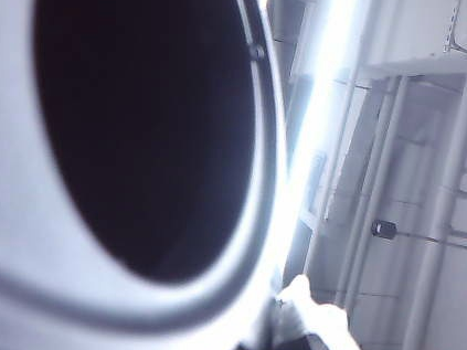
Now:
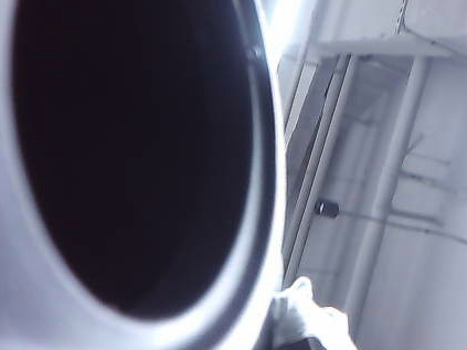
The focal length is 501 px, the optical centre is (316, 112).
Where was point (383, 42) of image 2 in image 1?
[434, 61]
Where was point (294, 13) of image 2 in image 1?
[342, 39]
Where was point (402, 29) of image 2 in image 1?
[452, 47]
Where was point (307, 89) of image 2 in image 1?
[359, 113]
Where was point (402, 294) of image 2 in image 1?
out of view
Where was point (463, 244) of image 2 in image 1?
out of view
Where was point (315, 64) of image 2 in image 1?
[365, 87]
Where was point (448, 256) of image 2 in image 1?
out of view
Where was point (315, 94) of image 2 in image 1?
[367, 117]
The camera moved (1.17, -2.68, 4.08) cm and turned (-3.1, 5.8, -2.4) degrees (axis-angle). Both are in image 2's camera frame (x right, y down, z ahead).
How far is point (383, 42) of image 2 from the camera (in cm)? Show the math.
In image 1: (434, 61)
Lens distortion: small
Without the rotation = (434, 61) rotated by (3.1, -5.8, 2.4) degrees = (385, 39)
Shift in y = 39 - 42 = -3 px, too small to triangulate
Estimated depth ≈ 322.1 cm
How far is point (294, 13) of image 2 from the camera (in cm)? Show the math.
In image 1: (342, 39)
Lens distortion: small
Without the rotation = (342, 39) rotated by (3.1, -5.8, 2.4) degrees = (295, 11)
Shift in y = 11 - 13 = -2 px, too small to triangulate
Estimated depth ≈ 419.6 cm
